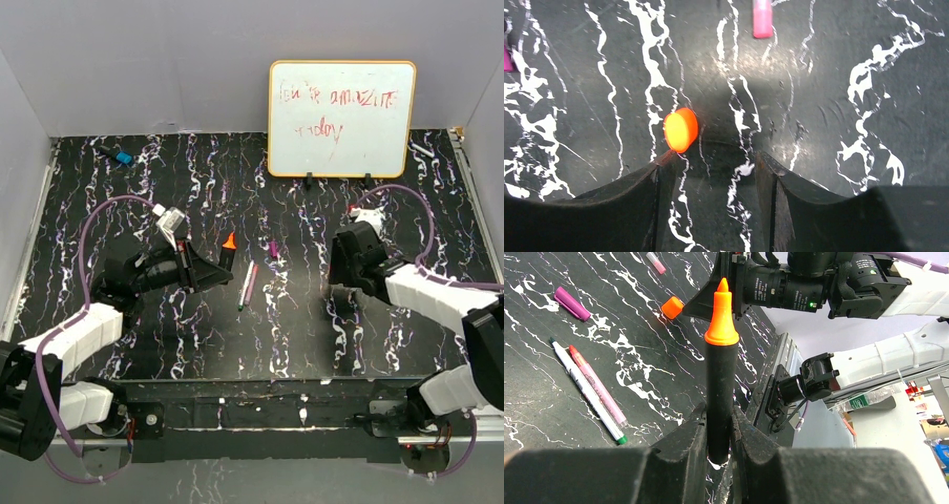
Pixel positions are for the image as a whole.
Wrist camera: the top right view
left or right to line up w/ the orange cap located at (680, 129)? Left.
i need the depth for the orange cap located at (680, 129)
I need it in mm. 145 millimetres.
